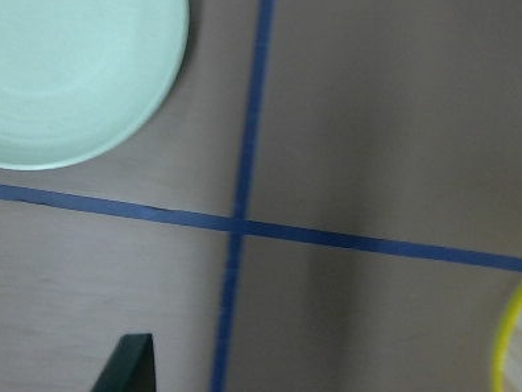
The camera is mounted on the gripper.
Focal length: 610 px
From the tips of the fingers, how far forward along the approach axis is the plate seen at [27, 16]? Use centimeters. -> Roughly 27.7 centimeters ahead of the tips.
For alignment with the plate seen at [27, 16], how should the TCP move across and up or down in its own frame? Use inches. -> The sideways and vertical offset from the gripper's axis to the plate seen at [27, 16] is 7.8 inches to the left and 4.1 inches up.
